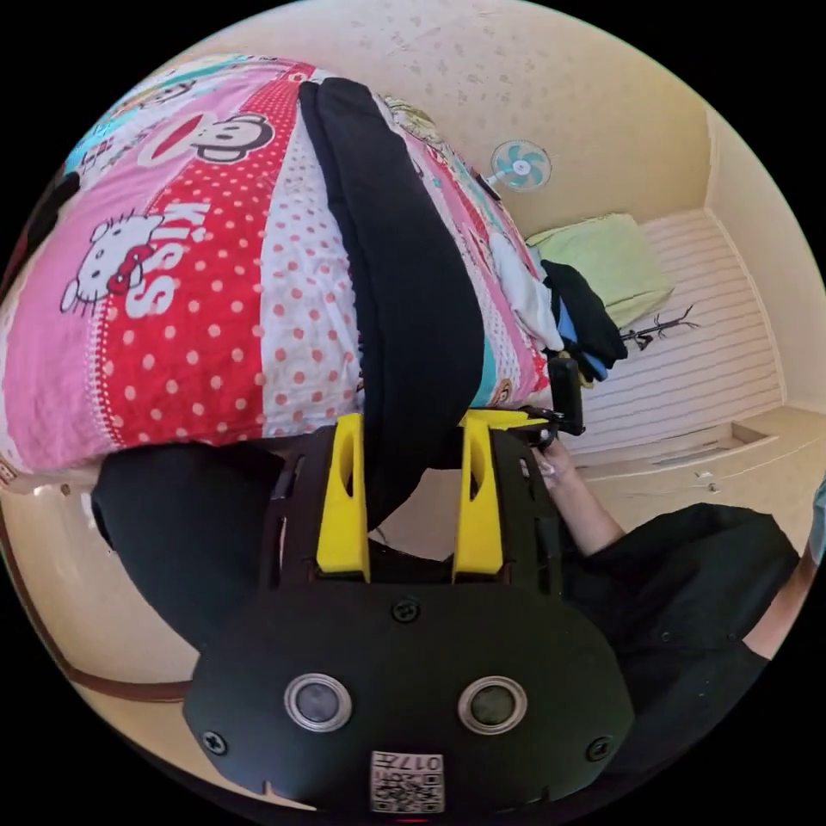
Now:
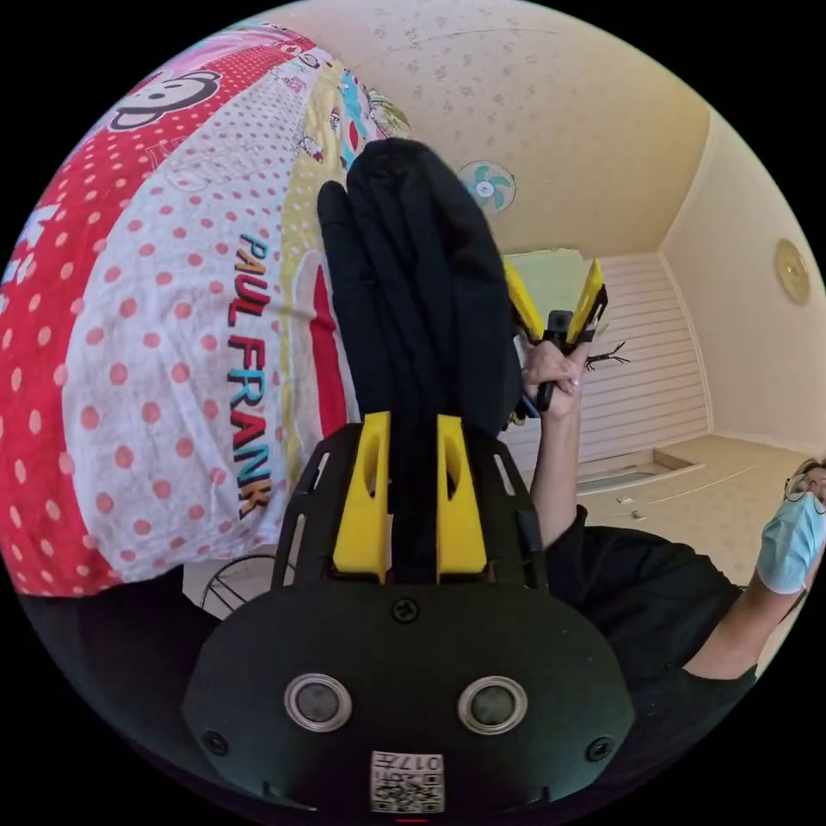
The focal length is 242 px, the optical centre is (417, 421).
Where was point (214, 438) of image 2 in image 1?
[349, 338]
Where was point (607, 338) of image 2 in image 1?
[675, 303]
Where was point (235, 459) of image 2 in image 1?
[360, 354]
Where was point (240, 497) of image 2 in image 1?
[361, 378]
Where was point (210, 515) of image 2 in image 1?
[342, 385]
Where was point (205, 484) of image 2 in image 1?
[342, 363]
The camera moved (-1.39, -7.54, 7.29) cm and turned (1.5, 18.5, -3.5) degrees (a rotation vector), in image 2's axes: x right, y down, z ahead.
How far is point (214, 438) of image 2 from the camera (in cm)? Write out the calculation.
In image 1: (349, 338)
Lens distortion: too large to triangulate
Depth by eye ≈ 8.9 cm
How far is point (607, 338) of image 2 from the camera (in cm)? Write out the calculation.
In image 1: (675, 303)
Lens distortion: too large to triangulate
Depth by eye ≈ 187.6 cm
